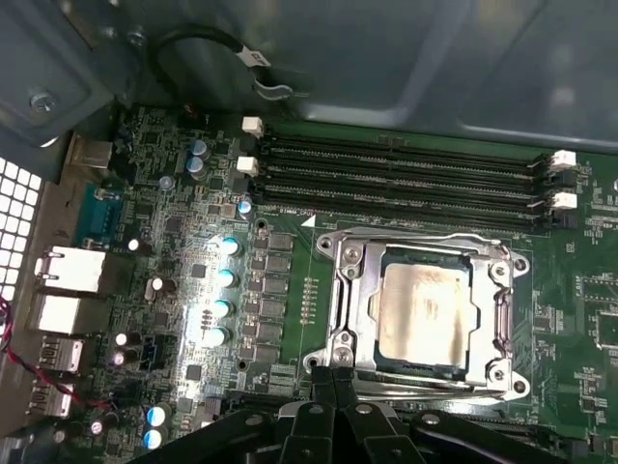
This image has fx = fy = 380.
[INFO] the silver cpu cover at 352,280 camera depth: 18 cm
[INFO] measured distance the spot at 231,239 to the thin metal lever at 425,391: 11 cm
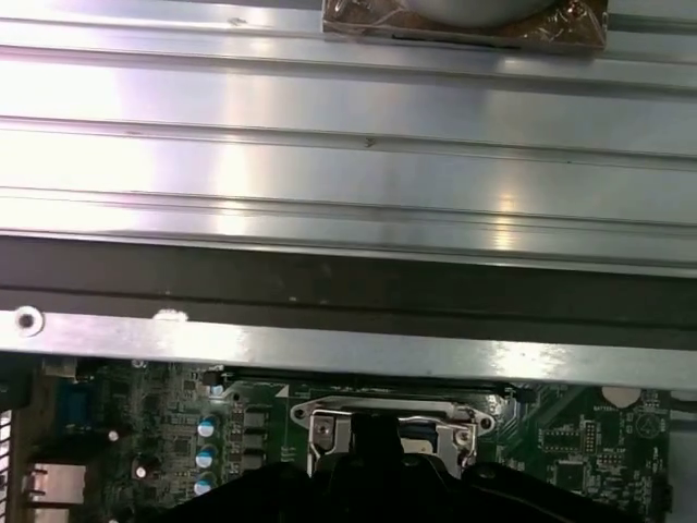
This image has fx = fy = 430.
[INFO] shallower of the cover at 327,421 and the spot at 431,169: the cover at 327,421
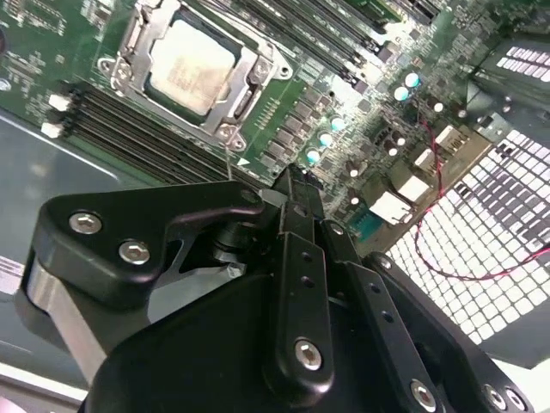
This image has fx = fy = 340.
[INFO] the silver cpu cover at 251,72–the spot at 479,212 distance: 15 cm
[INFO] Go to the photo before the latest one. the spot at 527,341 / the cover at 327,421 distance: 16 cm
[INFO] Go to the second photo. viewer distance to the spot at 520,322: 7 cm
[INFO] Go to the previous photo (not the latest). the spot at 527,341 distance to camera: 7 cm
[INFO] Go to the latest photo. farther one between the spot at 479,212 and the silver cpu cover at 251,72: the silver cpu cover at 251,72
